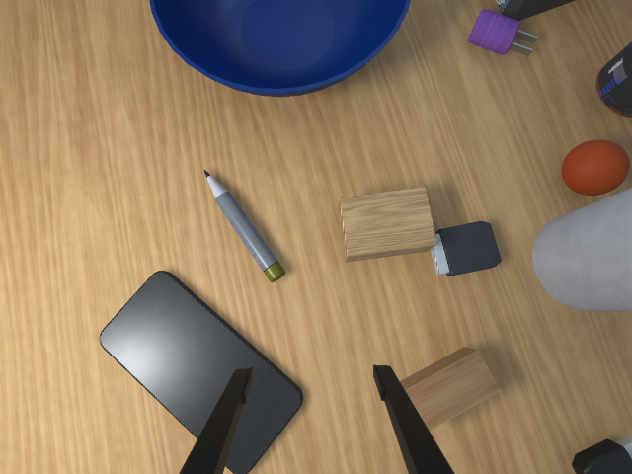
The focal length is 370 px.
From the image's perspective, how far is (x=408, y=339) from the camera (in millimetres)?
269

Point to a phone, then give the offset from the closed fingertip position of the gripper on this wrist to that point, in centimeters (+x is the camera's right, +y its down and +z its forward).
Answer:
[198,365], offset (-8.1, 3.4, 10.5)

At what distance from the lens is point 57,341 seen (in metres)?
0.276

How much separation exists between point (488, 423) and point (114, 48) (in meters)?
0.419

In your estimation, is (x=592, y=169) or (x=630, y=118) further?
(x=630, y=118)

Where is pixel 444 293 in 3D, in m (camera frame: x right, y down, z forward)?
(0.095, 0.042, 0.275)

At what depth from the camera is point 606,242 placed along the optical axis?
204mm

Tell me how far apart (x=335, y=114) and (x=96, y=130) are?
19.8 cm

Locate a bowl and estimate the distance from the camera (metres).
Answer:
[278, 39], 0.315 metres

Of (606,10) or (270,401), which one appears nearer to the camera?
(270,401)

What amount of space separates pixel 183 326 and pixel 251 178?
12.3 cm

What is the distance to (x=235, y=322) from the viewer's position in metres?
0.275

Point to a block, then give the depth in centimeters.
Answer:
[450, 386], 23.9 centimeters

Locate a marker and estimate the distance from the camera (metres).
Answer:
(246, 231), 0.274 metres

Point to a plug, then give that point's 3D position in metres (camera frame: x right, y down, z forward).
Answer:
(465,249), at (0.108, 0.009, 0.269)

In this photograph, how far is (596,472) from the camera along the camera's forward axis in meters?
0.234

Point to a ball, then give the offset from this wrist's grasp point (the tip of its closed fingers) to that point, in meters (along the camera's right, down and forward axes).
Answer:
(595, 167), offset (0.192, -0.104, 0.097)

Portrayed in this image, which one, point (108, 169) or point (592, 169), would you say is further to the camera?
point (108, 169)

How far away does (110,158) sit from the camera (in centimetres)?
30.3

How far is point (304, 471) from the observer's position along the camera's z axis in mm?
255

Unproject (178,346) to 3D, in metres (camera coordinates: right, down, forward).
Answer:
(-0.098, 0.078, 0.265)

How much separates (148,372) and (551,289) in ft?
0.957

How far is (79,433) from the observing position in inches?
10.36
